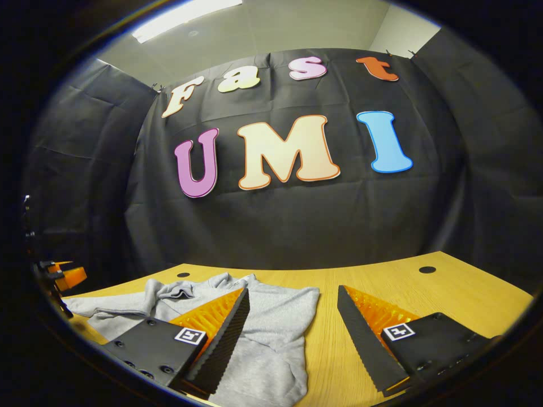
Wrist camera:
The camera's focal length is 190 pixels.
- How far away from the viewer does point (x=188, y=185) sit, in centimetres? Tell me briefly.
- Roughly 77.5 cm.
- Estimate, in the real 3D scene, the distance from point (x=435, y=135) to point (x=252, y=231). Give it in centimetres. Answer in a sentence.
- The distance is about 90.7 cm.
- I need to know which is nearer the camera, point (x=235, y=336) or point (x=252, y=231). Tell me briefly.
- point (x=235, y=336)
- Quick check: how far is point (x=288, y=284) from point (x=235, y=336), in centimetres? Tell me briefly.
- About 49.0 cm, straight-line.
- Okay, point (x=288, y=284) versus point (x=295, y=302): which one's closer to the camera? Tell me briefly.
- Looks like point (x=295, y=302).
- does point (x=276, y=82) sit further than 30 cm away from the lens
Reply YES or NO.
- YES
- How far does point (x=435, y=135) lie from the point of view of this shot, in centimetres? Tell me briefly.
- Roughly 46.9 cm.
